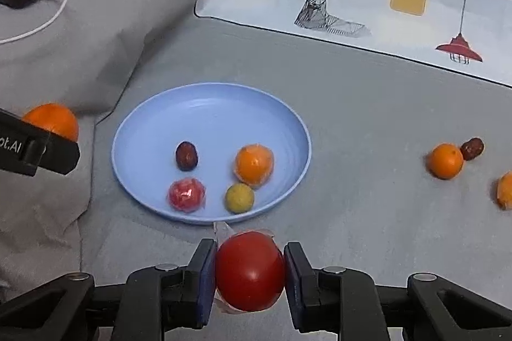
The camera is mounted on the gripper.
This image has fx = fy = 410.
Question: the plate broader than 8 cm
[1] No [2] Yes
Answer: [2] Yes

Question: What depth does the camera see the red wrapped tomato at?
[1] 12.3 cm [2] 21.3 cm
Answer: [1] 12.3 cm

